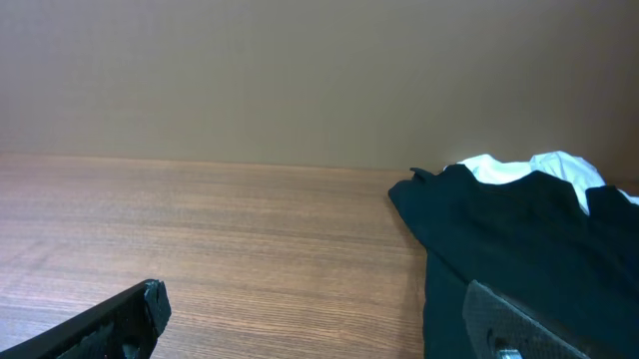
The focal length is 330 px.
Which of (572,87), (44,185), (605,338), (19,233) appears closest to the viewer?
(605,338)

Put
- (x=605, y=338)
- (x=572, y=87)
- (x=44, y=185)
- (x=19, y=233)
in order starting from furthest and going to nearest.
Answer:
(x=44, y=185) > (x=572, y=87) > (x=19, y=233) > (x=605, y=338)

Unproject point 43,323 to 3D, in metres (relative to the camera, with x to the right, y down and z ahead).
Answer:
(-0.263, 0.140, 0.309)

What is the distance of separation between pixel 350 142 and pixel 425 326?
370 mm

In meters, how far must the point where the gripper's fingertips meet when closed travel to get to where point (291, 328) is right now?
0.239

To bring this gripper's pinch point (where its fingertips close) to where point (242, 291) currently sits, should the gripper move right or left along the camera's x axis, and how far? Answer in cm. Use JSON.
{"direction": "left", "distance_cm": 8.0}

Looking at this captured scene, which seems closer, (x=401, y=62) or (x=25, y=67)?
(x=401, y=62)

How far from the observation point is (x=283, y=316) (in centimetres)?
32.0

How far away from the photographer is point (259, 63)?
1.834 ft

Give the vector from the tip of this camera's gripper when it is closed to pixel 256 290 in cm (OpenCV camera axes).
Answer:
(-6.5, 8.7, 25.5)

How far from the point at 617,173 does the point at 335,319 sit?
61.2 cm

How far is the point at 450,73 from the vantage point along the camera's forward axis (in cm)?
53.4

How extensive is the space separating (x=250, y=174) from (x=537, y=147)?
0.527 metres

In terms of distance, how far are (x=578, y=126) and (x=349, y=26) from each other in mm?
429

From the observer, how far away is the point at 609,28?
484 mm

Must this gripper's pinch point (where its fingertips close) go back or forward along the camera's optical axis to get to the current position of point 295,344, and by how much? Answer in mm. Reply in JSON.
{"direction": "forward", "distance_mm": 197}

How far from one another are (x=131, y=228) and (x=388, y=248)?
0.356m

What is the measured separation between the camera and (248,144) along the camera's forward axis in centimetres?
63.4

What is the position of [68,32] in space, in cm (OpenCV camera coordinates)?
(-43.9, -25.8, 56.7)

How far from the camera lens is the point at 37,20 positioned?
0.563m

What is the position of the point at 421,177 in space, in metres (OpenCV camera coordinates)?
(0.172, -0.002, 0.531)

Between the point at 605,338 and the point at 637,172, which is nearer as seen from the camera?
the point at 605,338

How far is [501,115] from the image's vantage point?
559 mm

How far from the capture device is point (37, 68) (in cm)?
60.6

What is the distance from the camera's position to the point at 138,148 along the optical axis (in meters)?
0.665

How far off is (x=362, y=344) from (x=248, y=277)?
14.6 cm

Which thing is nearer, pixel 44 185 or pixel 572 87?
pixel 572 87
